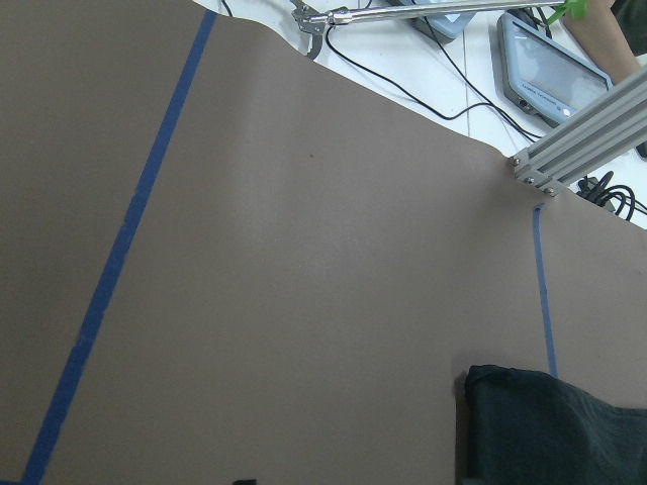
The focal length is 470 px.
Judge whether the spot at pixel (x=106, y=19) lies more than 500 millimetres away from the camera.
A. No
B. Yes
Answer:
A. No
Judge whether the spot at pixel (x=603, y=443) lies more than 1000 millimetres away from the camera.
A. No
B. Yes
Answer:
A. No
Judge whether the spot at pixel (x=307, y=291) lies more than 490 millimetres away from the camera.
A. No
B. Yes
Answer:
A. No
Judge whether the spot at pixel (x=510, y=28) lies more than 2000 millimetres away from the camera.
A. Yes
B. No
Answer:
B. No
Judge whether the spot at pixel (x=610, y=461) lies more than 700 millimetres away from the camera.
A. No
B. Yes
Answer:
A. No
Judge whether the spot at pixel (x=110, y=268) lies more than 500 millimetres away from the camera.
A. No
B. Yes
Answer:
A. No
